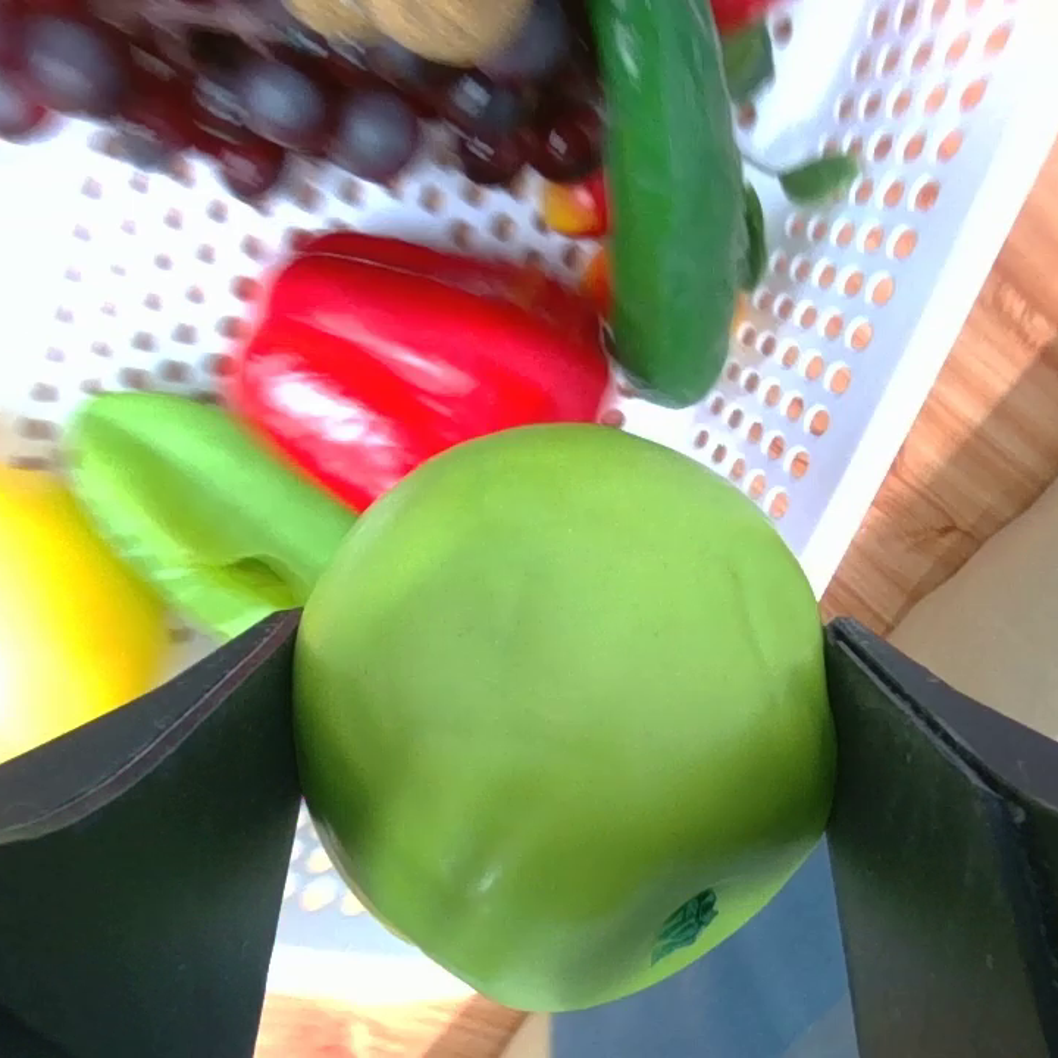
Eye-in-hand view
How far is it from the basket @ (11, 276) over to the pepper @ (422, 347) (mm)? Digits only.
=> 127
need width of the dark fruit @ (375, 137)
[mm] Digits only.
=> 18
